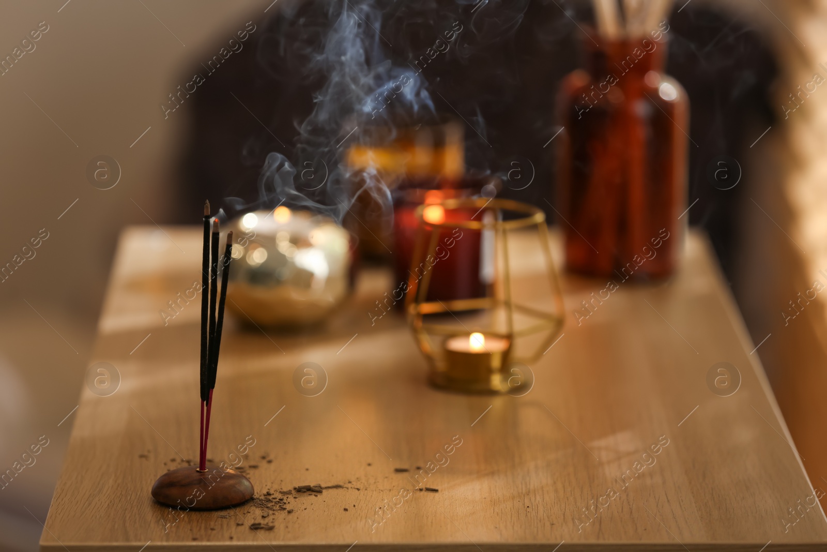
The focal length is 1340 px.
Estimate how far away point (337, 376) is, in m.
1.024
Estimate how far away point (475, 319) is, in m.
1.156
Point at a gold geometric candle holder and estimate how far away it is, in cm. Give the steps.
Pixel: (504, 297)
Edge pixels: (479, 391), (485, 198)
Span in the image = √((485 - 479)² + (391 - 198)²) = 193 px
Physical span ≈ 16.4 cm
Depth = focal length · physical span / span in the image = 1340 · 16.4 / 193 = 113.9 cm
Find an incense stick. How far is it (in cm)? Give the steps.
Pixel: (203, 332)
Edge pixels: (201, 469), (209, 201)
Span in the image = √((209 - 201)² + (469 - 201)²) = 268 px
Physical span ≈ 16.9 cm
Depth = focal length · physical span / span in the image = 1340 · 16.9 / 268 = 84.5 cm
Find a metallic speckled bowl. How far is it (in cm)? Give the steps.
Pixel: (288, 267)
Edge pixels: (230, 282), (352, 252)
Span in the image = √((352 - 230)² + (282 - 252)²) = 126 px
Physical span ≈ 10.3 cm
Depth = focal length · physical span / span in the image = 1340 · 10.3 / 126 = 109.5 cm
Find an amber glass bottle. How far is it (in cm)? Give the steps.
Pixel: (622, 161)
Edge pixels: (622, 277), (624, 39)
Span in the image = √((624 - 622)² + (277 - 39)²) = 238 px
Physical span ≈ 22.1 cm
Depth = focal length · physical span / span in the image = 1340 · 22.1 / 238 = 124.4 cm
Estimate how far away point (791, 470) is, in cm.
87.6
